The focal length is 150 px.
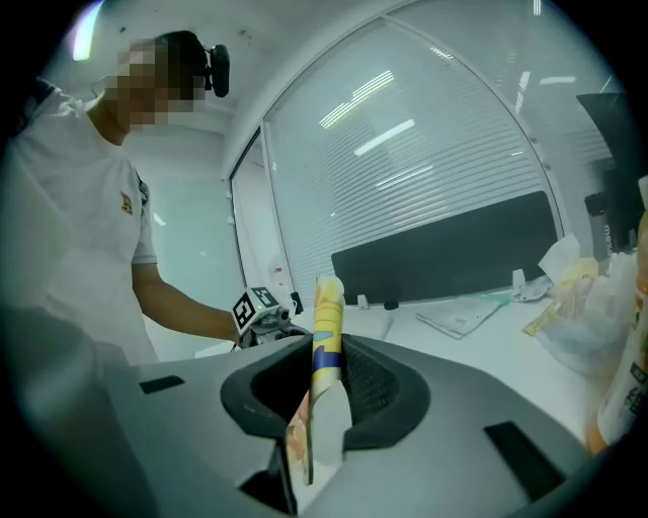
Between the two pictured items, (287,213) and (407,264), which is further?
(287,213)

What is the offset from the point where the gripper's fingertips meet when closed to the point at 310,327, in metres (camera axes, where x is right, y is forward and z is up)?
(-0.044, 0.382, -0.175)

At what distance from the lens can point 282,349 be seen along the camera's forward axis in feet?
0.267

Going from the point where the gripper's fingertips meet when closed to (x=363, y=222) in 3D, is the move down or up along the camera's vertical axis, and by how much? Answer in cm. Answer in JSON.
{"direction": "up", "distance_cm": 20.8}

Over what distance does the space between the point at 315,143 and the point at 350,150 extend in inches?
10.38

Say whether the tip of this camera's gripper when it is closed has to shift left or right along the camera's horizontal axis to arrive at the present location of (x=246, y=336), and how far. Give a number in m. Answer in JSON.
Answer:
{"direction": "left", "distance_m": 0.134}

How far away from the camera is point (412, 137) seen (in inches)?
16.98

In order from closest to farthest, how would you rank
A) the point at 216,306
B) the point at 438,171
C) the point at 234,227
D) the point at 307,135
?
the point at 438,171 < the point at 307,135 < the point at 216,306 < the point at 234,227

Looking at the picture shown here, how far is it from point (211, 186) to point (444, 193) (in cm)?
224.9

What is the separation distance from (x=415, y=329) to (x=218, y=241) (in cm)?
189.0

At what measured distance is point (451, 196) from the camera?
1.280 feet

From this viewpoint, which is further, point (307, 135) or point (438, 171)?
point (307, 135)

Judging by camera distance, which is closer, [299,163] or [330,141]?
[330,141]

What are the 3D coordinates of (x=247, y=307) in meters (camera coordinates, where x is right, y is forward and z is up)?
(-0.143, 0.256, -0.087)

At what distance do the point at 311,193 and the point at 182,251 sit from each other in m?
1.469

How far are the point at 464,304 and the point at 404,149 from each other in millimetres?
560

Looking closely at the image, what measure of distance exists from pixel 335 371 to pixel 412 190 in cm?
58.0

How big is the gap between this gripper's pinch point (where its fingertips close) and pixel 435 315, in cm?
39.0

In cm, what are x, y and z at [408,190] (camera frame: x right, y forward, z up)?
(29.6, 47.8, 24.7)

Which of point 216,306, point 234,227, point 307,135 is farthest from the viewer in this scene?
point 234,227

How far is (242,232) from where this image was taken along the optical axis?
1737 mm

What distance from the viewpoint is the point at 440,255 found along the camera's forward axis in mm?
413

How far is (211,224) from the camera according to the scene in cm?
148.0

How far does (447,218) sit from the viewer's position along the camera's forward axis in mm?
387

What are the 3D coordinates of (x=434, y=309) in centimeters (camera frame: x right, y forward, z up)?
(32.2, 38.2, -14.5)

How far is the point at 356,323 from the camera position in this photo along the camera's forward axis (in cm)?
41.0

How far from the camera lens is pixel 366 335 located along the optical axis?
33.9 cm
